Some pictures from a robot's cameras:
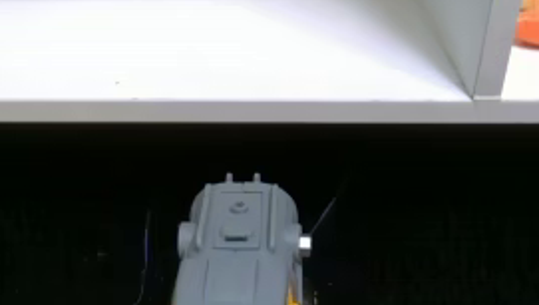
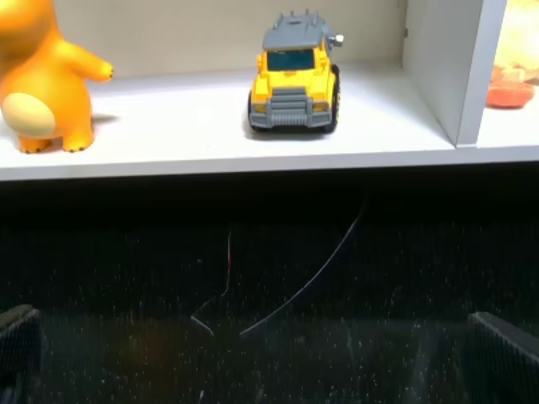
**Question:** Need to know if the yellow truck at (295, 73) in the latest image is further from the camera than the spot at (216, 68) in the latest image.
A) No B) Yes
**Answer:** A) No

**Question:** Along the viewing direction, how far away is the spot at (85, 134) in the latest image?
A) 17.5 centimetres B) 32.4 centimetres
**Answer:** B) 32.4 centimetres

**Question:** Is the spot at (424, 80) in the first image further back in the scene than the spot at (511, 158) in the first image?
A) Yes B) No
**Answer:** B) No

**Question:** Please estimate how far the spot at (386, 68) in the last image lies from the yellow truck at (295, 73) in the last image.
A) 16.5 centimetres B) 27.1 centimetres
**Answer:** A) 16.5 centimetres

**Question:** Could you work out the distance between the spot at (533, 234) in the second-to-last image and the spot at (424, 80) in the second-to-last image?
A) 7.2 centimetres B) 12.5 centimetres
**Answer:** B) 12.5 centimetres

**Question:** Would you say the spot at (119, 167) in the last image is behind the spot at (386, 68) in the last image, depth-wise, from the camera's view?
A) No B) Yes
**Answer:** A) No

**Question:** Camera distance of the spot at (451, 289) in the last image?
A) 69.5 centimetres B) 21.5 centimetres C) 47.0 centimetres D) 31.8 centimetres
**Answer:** D) 31.8 centimetres

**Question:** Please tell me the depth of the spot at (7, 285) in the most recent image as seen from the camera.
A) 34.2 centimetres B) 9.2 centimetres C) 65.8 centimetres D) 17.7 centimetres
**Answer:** A) 34.2 centimetres

